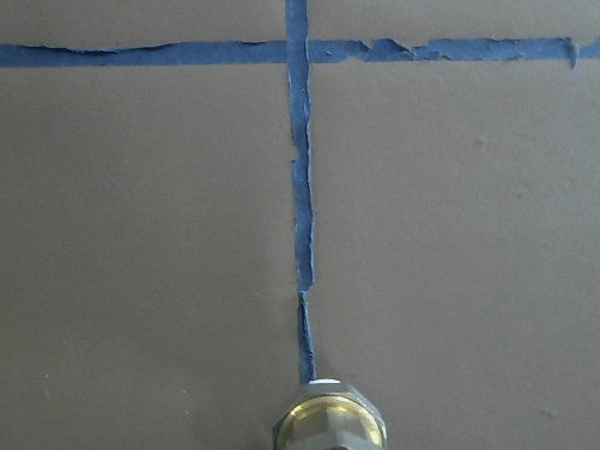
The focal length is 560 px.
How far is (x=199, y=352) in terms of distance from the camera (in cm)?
23.9

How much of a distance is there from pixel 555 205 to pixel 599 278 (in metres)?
0.039

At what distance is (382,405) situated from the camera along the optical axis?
244 mm

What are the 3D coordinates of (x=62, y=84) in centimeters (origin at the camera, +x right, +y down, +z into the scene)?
(-10.1, -6.0, 23.9)

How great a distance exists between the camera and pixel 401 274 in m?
0.247

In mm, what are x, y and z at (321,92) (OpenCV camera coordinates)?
(10, -58, 248)

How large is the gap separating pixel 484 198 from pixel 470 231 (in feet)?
0.054

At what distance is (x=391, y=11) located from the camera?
252mm

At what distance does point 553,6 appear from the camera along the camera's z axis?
258mm

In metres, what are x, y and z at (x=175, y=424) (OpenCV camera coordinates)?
(-0.053, 0.086, 0.237)

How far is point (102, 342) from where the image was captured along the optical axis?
236mm

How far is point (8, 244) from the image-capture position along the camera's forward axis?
0.235 metres

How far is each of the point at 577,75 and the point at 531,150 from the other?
41 mm

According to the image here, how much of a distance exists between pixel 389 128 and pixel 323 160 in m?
0.033

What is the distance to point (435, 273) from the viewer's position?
24.9 cm

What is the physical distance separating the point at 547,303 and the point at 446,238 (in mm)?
56

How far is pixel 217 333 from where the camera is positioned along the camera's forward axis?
0.240m

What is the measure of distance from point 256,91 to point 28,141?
0.326 feet
